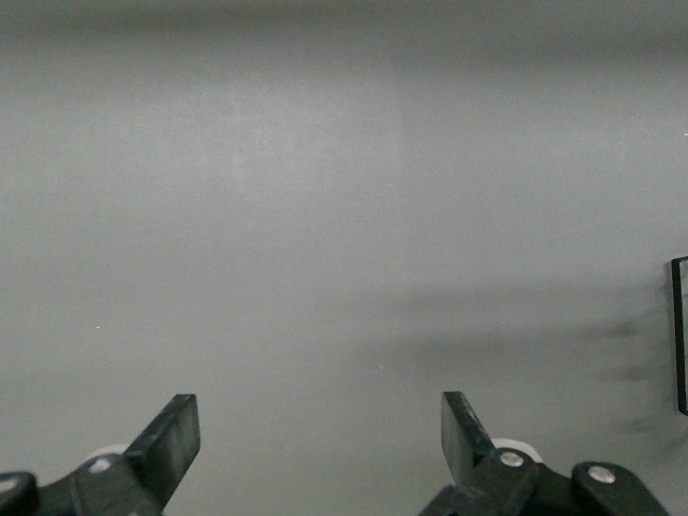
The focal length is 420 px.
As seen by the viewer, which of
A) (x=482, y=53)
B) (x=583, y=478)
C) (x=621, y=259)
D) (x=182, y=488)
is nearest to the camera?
(x=583, y=478)

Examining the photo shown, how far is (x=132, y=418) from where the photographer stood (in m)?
0.594

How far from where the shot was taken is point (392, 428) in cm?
59.3

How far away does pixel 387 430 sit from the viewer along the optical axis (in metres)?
0.593

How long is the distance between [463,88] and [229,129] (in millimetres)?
306

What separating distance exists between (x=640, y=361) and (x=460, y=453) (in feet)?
1.951

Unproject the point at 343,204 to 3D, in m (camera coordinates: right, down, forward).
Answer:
(-0.005, -0.076, 0.551)

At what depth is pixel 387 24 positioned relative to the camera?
0.520m

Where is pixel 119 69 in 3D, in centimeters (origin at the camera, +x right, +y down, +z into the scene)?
(-29.1, -24.8, 52.9)

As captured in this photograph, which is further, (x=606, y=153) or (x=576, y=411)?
(x=576, y=411)

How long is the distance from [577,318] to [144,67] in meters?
0.664

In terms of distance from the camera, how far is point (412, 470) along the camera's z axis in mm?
601

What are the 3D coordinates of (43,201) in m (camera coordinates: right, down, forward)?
(-0.407, -0.082, 0.553)

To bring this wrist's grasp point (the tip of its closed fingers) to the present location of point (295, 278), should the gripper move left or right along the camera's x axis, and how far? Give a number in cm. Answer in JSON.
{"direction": "left", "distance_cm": 6.0}

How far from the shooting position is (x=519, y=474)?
98 millimetres

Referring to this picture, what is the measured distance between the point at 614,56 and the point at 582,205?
0.622 ft

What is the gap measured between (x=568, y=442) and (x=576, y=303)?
204 mm

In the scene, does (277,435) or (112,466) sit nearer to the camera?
(112,466)

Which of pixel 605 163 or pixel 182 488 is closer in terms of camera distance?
pixel 605 163

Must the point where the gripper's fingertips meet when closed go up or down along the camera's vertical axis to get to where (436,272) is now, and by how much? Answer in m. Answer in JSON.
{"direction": "up", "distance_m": 0.049}

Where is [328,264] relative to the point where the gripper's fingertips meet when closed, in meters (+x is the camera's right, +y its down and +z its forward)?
(-0.015, -0.059, 0.398)

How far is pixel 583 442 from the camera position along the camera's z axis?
593mm

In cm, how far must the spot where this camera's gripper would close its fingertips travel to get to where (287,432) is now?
47.4

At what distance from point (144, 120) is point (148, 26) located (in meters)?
0.116

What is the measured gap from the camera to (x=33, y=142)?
542 mm

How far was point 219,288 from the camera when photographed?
56.8 cm

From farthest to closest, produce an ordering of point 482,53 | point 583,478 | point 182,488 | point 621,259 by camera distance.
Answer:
point 182,488
point 621,259
point 482,53
point 583,478
